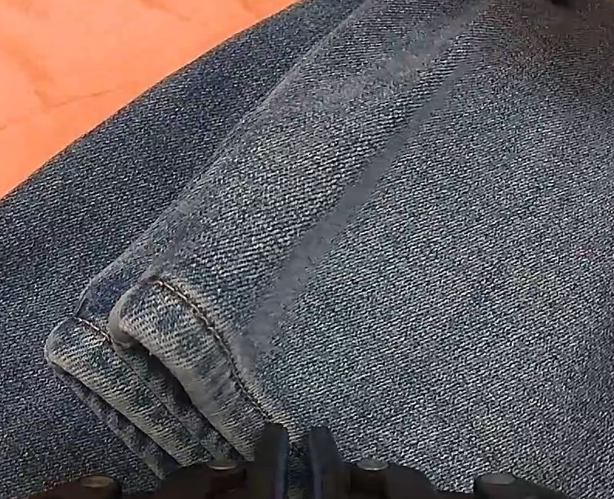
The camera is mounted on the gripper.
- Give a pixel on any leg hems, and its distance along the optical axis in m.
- x=166, y=329, 0.133 metres
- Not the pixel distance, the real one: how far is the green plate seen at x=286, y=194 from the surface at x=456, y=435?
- not in this picture
